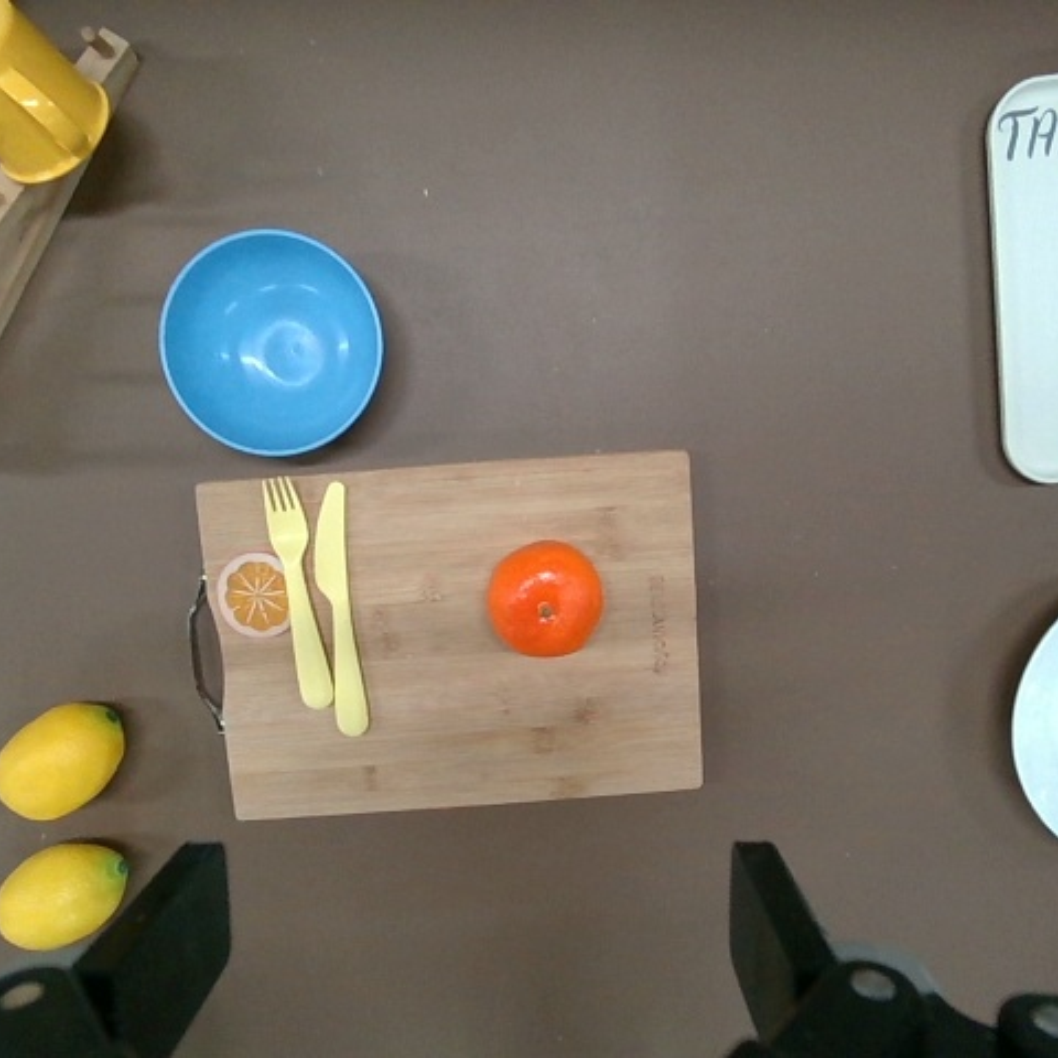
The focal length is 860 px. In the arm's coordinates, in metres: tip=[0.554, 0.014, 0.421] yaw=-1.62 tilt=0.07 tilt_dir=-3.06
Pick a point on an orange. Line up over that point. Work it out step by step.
Orange: at (545, 585)
Spot straight below the gripper: (514, 533)
Error right in the image: about 0.018 m
Error up in the image: about -0.023 m
Image right, in the arm's axes = (cos(yaw), sin(yaw)) = (cos(-1.62), sin(-1.62)) = (-0.049, -0.999)
Image up, in the arm's axes = (-sin(yaw), cos(yaw)) = (0.999, -0.049)
Move = error right * image right + error up * image up = 0.018 * (-0.049, -0.999) + (-0.023) * (0.999, -0.049) = (-0.024, -0.017) m
Goal = tip + move = (0.554, 0.014) + (-0.024, -0.017) = (0.530, -0.003) m
Length of the move = sqrt((-0.024)^2 + (-0.017)^2) = 0.029 m
Lined up before the move (within 0.02 m)? 0.029 >= 0.02, so no
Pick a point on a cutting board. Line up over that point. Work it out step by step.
Cutting board: at (477, 726)
Spot straight below the gripper: (514, 533)
Error right in the image: about -0.030 m
Error up in the image: about -0.133 m
Image right, in the arm's axes = (cos(yaw), sin(yaw)) = (cos(-1.62), sin(-1.62)) = (-0.049, -0.999)
Image up, in the arm's axes = (-sin(yaw), cos(yaw)) = (0.999, -0.049)
Move = error right * image right + error up * image up = -0.030 * (-0.049, -0.999) + (-0.133) * (0.999, -0.049) = (-0.131, 0.036) m
Goal = tip + move = (0.554, 0.014) + (-0.131, 0.036) = (0.423, 0.050) m
Length of the move = sqrt((-0.131)^2 + 0.036^2) = 0.136 m
Lined up before the move (within 0.02 m)? 0.136 >= 0.02, so no
